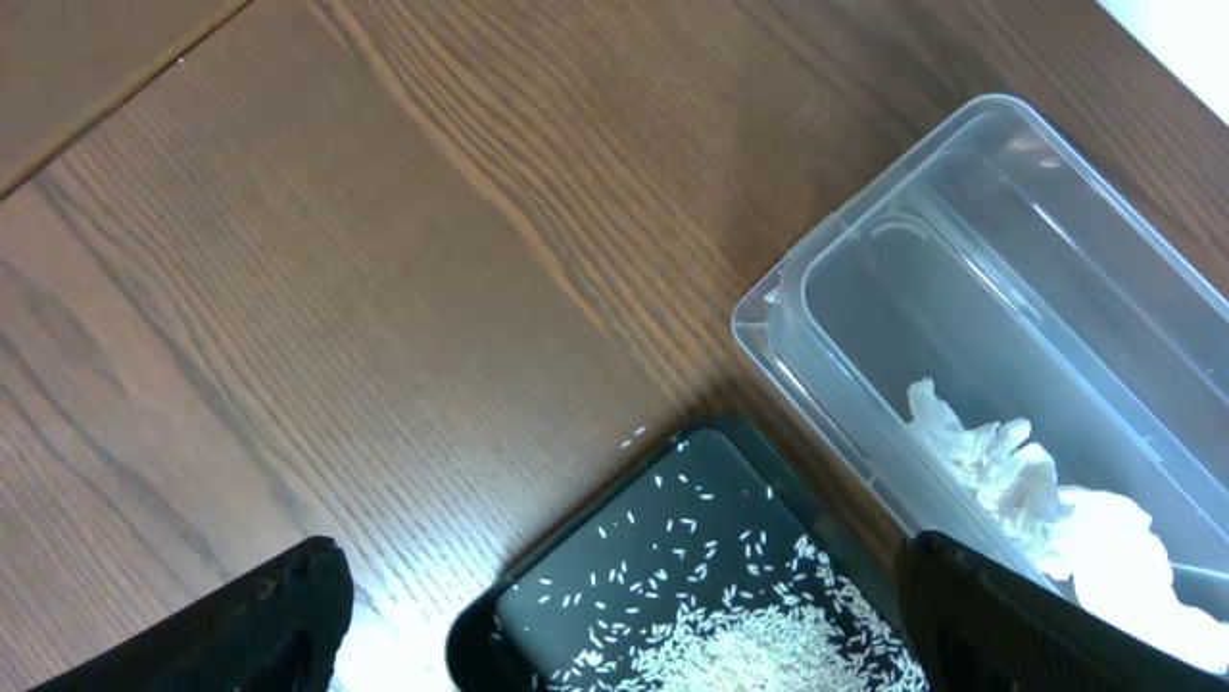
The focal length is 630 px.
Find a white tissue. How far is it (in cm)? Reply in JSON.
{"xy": [1078, 527], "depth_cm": 29.7}
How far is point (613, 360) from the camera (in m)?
0.35
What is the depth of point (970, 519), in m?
0.32
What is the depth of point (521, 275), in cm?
35.9
